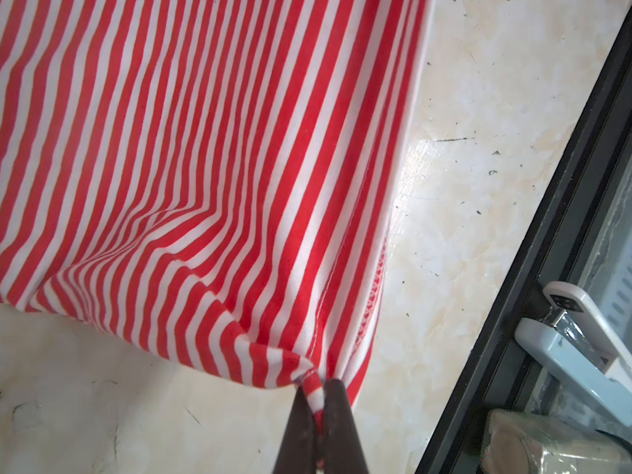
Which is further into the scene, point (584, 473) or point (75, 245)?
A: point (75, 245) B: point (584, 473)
B
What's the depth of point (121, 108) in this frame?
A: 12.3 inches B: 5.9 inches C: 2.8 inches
B
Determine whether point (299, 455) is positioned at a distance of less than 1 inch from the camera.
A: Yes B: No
B
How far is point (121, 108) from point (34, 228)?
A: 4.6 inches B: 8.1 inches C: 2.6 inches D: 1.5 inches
C
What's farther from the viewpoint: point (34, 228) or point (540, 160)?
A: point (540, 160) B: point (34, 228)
A
